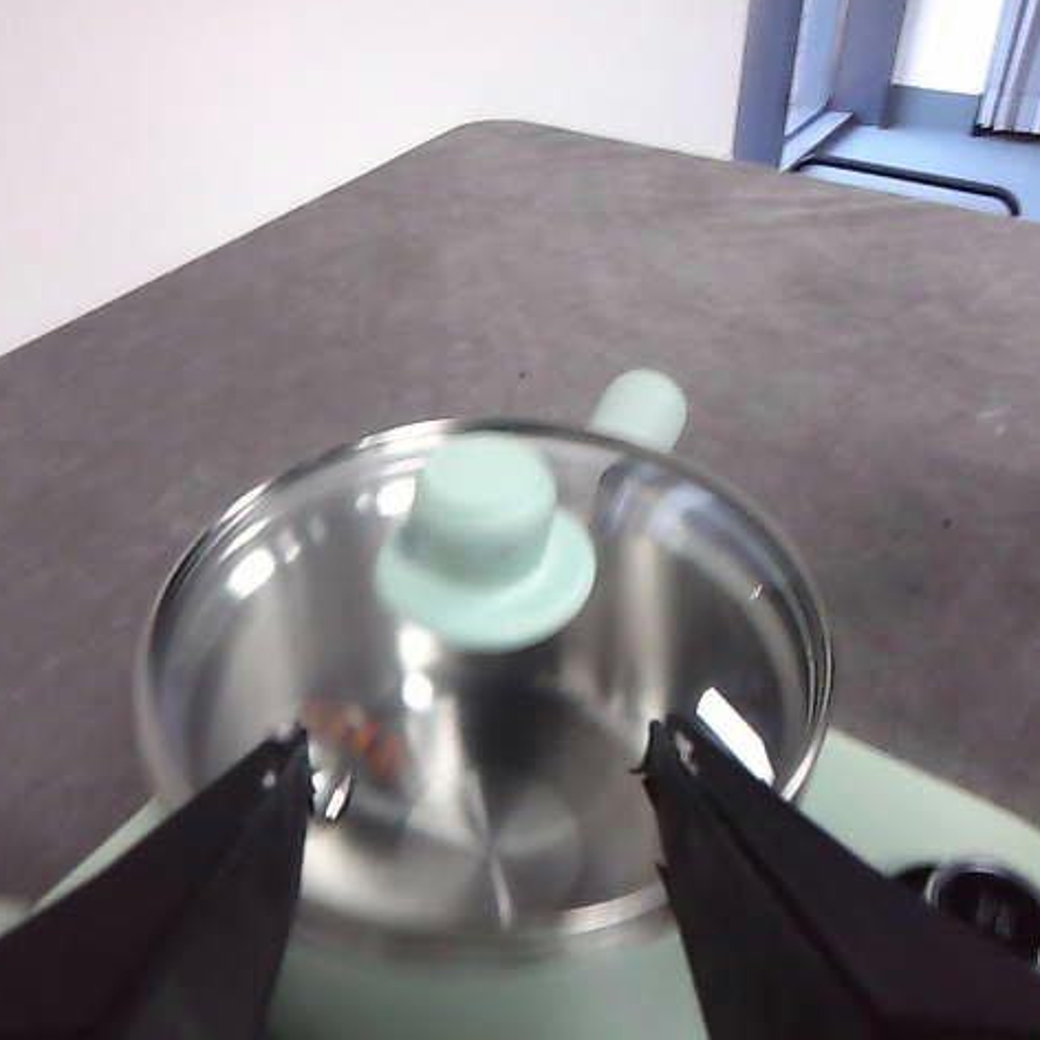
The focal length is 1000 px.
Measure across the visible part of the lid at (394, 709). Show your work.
Actual size: about 15.9 cm
Endpoints: (149, 768), (817, 609)
Size in the image = sqrt((817 - 149)^2 + (768 - 609)^2) = 687 px
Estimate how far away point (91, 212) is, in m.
0.645
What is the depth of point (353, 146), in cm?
82.2
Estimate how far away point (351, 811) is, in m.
0.260
